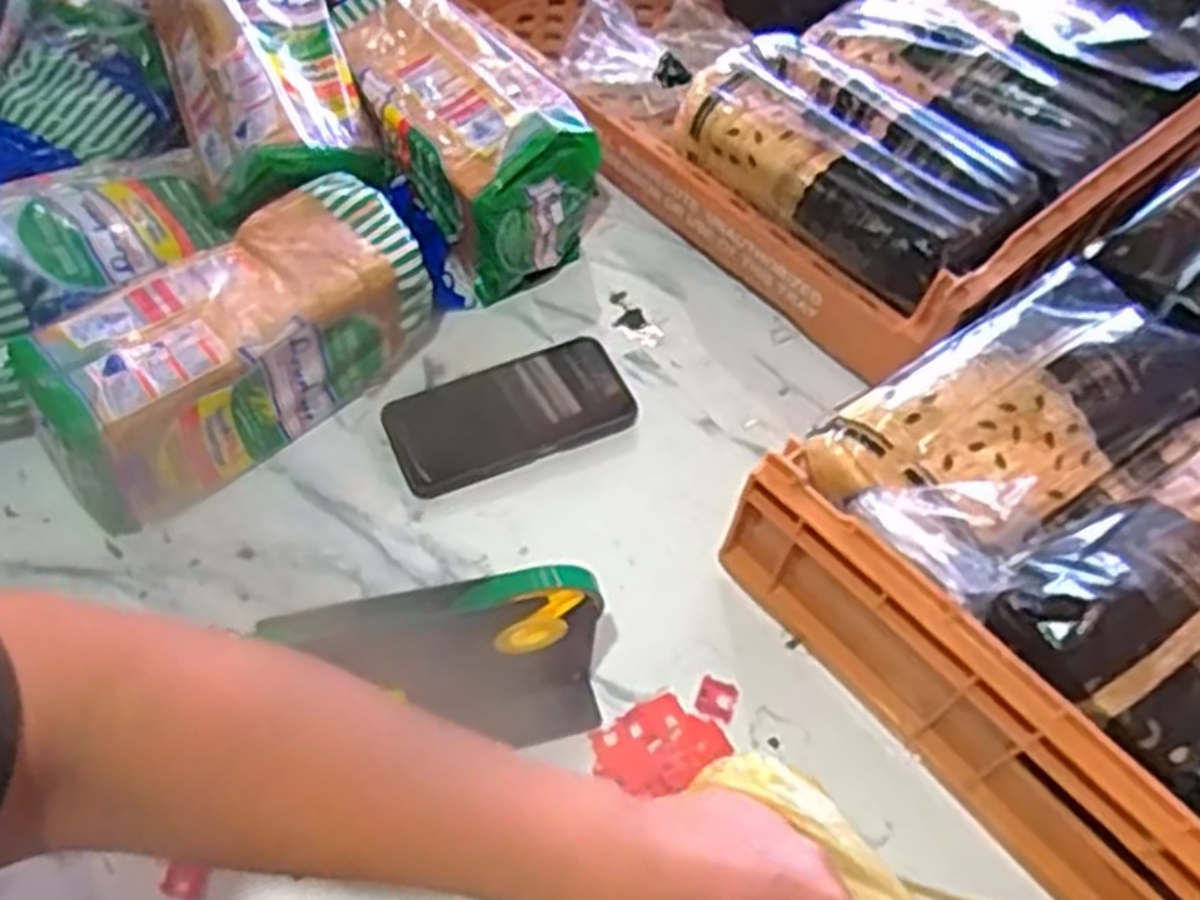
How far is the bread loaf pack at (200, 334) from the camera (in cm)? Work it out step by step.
Edge pixels: (48, 455), (420, 252)
Physical size parallel to the image plane: about 28.6 cm
Apparent size = sqrt((420 - 48)^2 + (455 - 252)^2) = 424 px
Focal length: about 1010 px
Depth = focal length * physical size / apparent size = 1010 * 28.6 / 424 = 68.1 cm
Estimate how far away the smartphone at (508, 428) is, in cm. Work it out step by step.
Edge pixels: (393, 455), (620, 374)
Physical size parallel to the image plane: about 16.8 cm
Apparent size = sqrt((620 - 393)^2 + (455 - 374)^2) = 241 px
Depth = focal length * physical size / apparent size = 1010 * 16.8 / 241 = 70.4 cm
